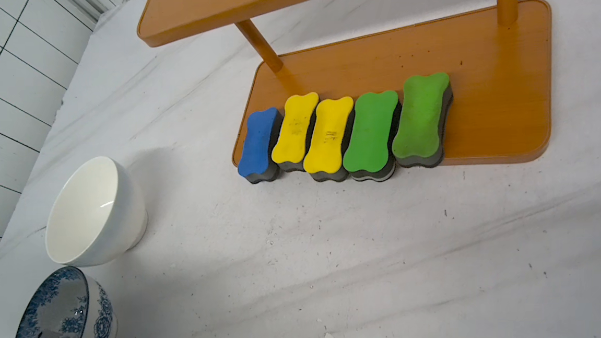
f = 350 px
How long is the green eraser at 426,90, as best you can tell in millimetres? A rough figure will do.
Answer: 71
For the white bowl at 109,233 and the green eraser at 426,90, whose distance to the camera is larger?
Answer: white bowl
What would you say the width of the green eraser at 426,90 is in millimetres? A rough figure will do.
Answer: 35
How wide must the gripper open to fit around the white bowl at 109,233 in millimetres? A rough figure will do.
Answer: 122
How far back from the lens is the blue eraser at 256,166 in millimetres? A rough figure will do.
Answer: 338
